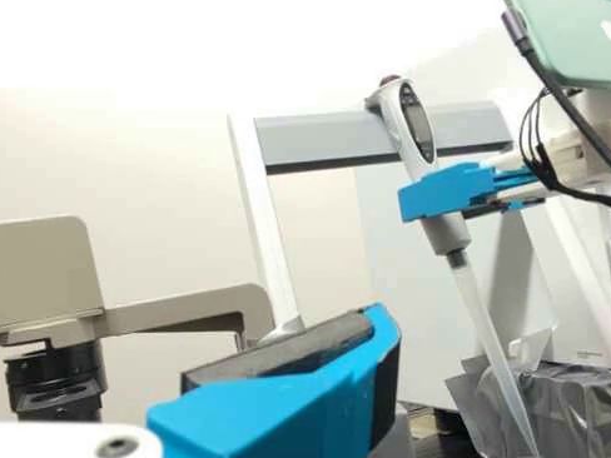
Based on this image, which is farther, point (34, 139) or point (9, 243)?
point (34, 139)

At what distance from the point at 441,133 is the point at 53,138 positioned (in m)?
0.872

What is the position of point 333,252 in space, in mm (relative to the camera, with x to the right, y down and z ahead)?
(66, 55, 1274)

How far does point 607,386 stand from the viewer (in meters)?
0.443

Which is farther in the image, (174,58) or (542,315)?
(174,58)

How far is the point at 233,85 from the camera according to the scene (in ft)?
4.049

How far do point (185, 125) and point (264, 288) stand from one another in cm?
84.4

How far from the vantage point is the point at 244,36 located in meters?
1.267

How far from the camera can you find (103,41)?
46.04 inches

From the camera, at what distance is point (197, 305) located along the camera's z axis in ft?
1.285

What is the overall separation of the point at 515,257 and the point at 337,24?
914 millimetres

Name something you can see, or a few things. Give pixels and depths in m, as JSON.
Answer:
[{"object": "pipette", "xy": [417, 135], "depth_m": 0.483}]

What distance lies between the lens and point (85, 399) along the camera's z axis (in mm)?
310

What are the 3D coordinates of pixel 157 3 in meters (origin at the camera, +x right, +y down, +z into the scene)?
(-0.321, -0.490, 1.222)

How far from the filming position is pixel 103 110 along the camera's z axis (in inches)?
45.01

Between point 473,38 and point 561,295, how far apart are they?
0.978 ft

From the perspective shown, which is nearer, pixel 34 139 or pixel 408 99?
pixel 408 99

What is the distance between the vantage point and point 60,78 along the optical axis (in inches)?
44.54
